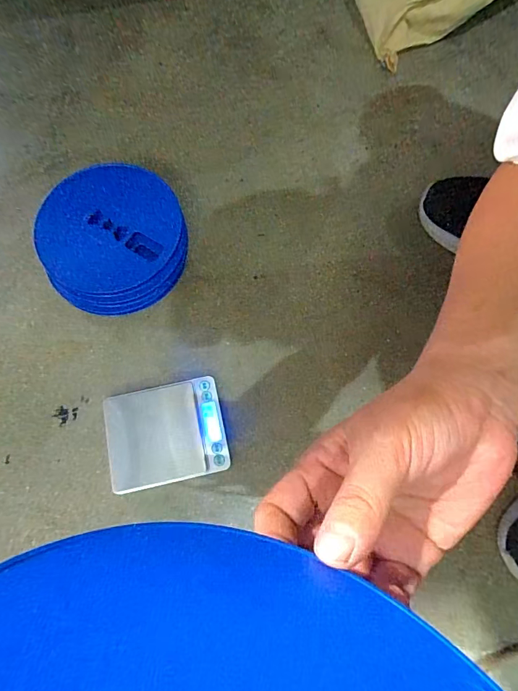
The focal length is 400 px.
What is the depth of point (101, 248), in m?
0.466
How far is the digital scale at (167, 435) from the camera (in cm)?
43.5
